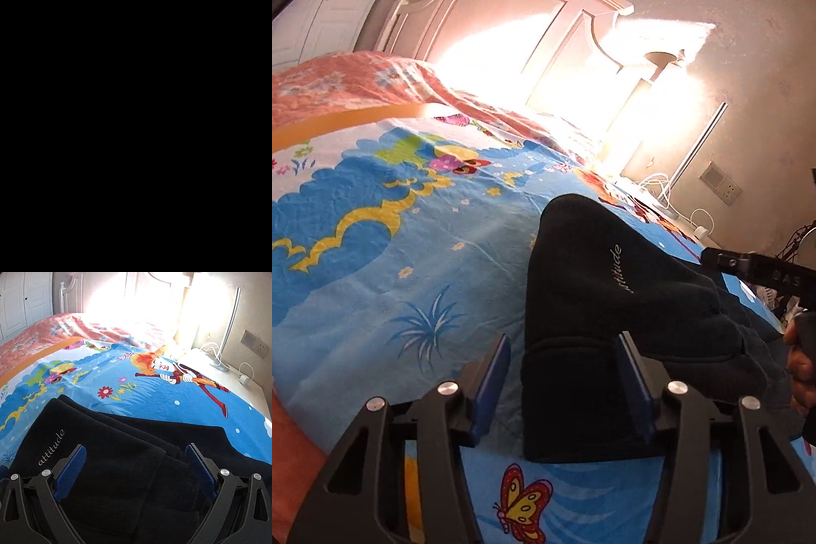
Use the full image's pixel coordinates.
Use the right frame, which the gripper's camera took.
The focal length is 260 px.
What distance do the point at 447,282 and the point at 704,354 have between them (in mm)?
188

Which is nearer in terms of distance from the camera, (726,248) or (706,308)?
(706,308)

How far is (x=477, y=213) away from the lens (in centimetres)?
24.8

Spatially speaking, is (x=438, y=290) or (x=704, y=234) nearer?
(x=438, y=290)

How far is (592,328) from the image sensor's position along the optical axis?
134 mm

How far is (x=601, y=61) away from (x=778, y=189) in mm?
830

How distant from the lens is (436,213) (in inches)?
8.79

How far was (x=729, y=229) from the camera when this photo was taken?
0.827m

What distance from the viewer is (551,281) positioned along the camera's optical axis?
154 millimetres

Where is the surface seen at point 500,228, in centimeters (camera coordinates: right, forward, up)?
(-4.1, 23.9, 4.1)

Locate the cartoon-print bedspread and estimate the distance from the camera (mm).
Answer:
(356, 251), 152 mm

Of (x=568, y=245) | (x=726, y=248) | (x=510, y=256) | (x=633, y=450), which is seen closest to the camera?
(x=633, y=450)

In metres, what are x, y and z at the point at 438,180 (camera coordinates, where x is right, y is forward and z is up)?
(-0.125, 0.273, 0.107)

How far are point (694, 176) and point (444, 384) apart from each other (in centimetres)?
99.7

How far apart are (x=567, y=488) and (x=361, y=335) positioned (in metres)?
0.136

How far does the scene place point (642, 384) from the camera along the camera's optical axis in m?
0.075

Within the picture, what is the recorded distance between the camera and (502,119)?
592 mm

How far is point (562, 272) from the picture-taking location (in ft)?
0.523
